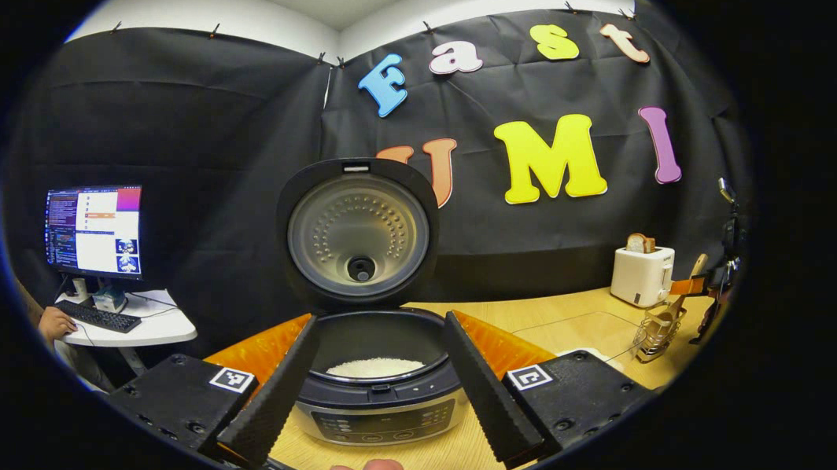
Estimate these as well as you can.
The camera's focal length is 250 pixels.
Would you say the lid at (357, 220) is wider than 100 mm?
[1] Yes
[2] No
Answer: 1
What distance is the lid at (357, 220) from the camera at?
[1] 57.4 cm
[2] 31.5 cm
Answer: 2
